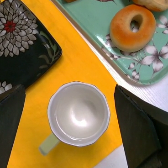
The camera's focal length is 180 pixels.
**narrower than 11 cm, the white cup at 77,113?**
yes

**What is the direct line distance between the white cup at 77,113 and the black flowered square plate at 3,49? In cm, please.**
about 21.1 cm

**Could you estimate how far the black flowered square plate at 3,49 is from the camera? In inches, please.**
about 15.2 in

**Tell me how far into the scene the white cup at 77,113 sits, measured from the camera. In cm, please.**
about 33.4 cm

